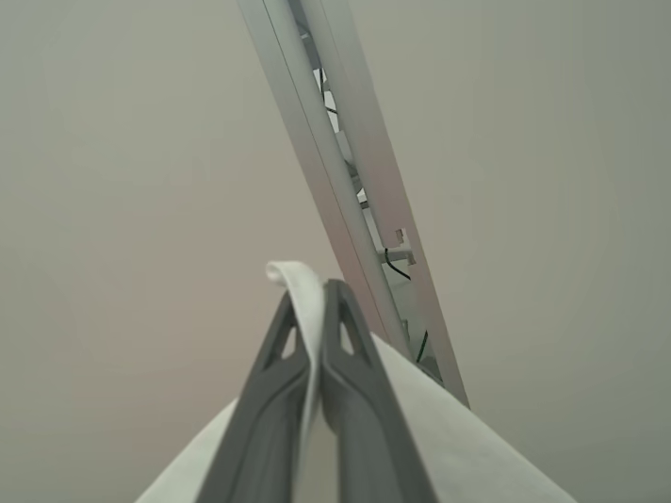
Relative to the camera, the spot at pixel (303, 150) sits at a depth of 379 millimetres.
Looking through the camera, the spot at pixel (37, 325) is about 465 millimetres away.
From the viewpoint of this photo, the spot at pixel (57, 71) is 379 millimetres away.
